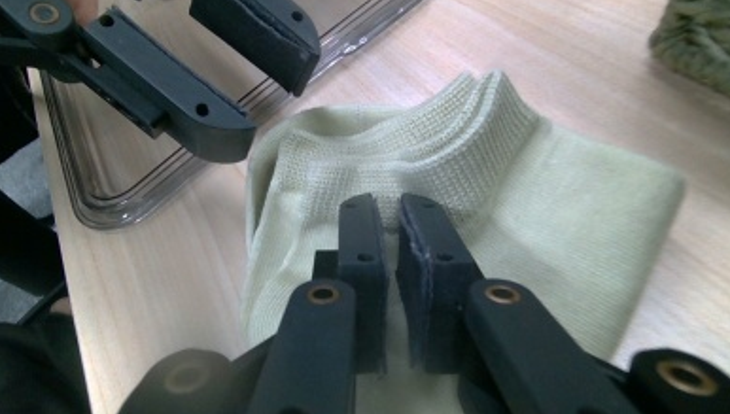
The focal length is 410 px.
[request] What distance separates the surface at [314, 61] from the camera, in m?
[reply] 0.109 m.
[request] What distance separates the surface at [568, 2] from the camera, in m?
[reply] 0.143 m.
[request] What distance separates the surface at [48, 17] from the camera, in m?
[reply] 0.087 m.
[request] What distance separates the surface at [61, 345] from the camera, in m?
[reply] 0.229 m.
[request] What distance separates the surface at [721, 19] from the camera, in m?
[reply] 0.100 m.
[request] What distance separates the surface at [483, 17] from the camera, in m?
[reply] 0.152 m.
